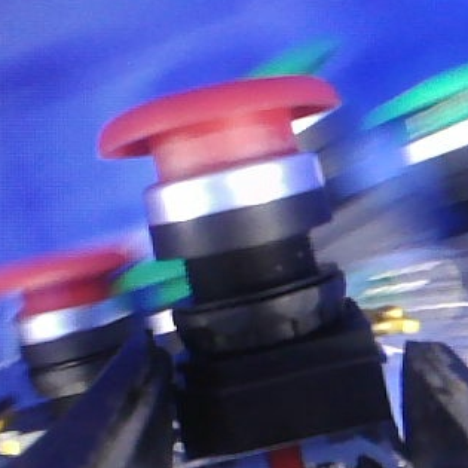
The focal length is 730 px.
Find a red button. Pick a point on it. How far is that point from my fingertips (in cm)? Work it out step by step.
Where the fingertips would meet: at (280, 438), depth ≈ 11.6 cm
Red button: at (208, 130), depth ≈ 11.3 cm
Forward = object depth - fingertip depth = 11.3 - 11.6 = -0.3 cm
Right of the fingertips ≈ -1.1 cm
Down from the fingertips ≈ -4.8 cm
Straight-line distance = √(forward² + right² + down²) = √((-0.3)² + (-1.1)² + (-4.8)²) = 4.9 cm
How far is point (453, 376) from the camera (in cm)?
9.9
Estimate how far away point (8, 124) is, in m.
0.235
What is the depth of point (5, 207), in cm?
23.4
